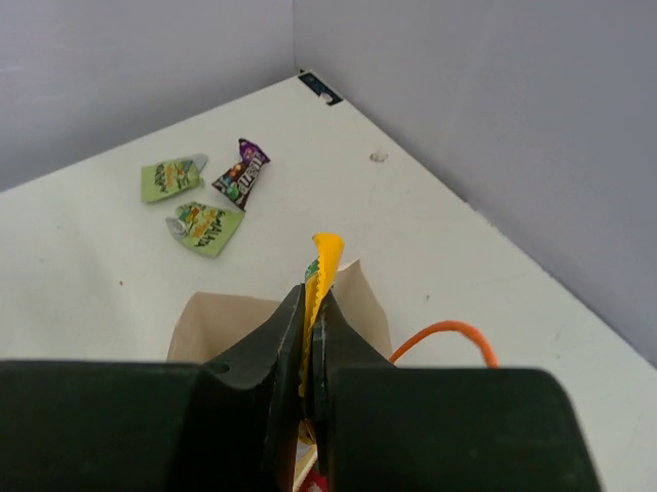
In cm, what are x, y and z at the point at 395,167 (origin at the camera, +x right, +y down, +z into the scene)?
(11.2, -14.2, 67.6)

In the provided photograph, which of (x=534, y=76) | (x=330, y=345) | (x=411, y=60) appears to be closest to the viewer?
(x=330, y=345)

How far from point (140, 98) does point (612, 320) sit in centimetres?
80.7

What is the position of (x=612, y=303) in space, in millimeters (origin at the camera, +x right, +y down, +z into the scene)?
(379, 69, 532)

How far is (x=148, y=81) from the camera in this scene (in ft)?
2.200

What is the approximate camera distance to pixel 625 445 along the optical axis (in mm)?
453

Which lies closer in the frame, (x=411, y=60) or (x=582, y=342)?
(x=582, y=342)

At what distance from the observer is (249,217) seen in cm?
60.0

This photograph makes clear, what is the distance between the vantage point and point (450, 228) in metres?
0.613

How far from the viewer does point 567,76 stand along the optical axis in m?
0.436

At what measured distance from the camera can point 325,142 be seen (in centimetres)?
69.8

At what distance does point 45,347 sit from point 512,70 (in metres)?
0.658

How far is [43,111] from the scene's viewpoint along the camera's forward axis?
60.4cm

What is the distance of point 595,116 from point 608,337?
11.36 inches

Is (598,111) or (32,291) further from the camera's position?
(32,291)

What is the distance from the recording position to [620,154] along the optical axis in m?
0.432

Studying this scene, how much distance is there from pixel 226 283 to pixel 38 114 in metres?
0.400

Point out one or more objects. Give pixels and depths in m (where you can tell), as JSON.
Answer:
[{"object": "packet", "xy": [326, 261], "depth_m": 0.132}, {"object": "bag", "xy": [221, 323]}]
